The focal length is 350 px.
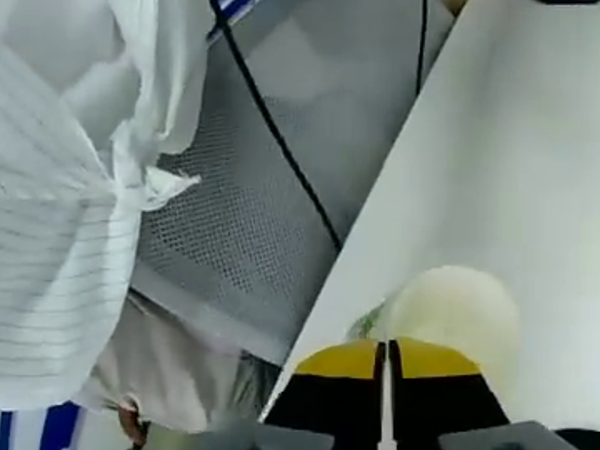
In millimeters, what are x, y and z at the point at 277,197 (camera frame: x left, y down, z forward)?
(18, -22, 280)

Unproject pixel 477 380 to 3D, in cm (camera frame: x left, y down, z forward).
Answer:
(-4.3, 4.2, 7.7)

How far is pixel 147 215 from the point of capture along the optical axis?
236 mm

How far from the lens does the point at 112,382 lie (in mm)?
215

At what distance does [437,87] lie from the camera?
12.17 inches

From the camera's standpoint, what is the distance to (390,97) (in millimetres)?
324

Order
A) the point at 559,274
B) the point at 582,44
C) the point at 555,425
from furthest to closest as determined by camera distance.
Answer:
the point at 582,44
the point at 559,274
the point at 555,425

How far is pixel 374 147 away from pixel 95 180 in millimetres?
240

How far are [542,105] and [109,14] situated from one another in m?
0.326

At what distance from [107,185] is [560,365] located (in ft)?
0.871

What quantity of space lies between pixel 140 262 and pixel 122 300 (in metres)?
0.049

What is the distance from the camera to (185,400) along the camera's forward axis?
26.0 cm

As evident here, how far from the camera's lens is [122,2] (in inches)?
6.15

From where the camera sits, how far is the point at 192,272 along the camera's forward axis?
0.251 m

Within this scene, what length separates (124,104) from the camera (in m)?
0.177

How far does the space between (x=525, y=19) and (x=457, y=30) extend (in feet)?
0.280

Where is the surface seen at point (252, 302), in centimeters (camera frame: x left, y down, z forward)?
(3.8, 6.0, 26.9)

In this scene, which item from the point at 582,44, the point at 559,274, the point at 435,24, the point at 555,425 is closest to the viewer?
the point at 555,425

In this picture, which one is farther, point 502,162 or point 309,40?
point 309,40

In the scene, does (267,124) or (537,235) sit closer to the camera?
(537,235)

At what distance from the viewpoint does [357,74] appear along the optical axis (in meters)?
0.310

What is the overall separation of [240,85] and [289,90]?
0.043 meters
